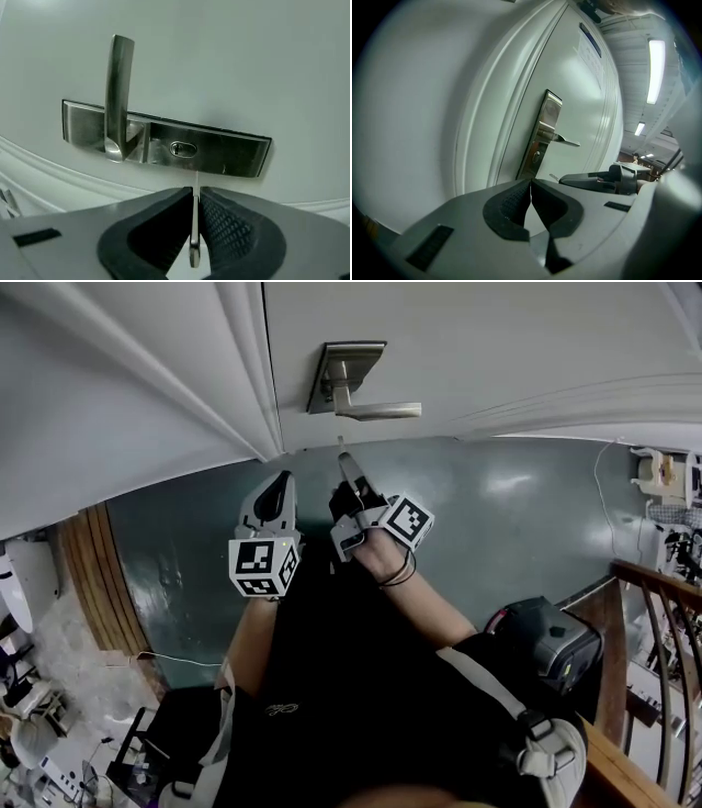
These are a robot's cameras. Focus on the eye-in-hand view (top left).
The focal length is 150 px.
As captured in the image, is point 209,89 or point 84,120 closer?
point 209,89

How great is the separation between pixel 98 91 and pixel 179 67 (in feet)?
0.399

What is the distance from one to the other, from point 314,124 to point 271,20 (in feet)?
0.579

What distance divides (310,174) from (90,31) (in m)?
0.437

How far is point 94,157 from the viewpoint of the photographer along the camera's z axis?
0.247 m

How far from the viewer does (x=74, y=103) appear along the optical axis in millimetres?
209

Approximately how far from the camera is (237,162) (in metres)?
0.210

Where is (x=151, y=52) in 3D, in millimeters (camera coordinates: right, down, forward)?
(-33, -112, 174)

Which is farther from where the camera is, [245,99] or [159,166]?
[159,166]

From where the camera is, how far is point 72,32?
175 mm

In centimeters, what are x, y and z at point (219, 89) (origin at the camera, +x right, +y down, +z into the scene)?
(5.7, -6.5, 18.2)

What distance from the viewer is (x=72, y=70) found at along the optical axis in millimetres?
197

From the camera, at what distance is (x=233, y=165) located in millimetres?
212

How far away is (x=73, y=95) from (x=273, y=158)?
331 millimetres

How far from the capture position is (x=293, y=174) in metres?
0.216

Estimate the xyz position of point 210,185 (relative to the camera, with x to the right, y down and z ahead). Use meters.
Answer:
(0.056, 0.075, 0.240)

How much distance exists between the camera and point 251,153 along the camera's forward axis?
20.2 centimetres

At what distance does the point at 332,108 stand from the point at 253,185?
0.626 ft

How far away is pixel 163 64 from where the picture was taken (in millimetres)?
178

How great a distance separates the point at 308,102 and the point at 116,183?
1.120 feet

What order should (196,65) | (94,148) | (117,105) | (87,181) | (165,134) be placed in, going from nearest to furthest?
(117,105) → (196,65) → (165,134) → (94,148) → (87,181)

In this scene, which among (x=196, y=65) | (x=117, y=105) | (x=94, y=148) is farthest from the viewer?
(x=94, y=148)

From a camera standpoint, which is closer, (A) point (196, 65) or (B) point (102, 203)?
(A) point (196, 65)
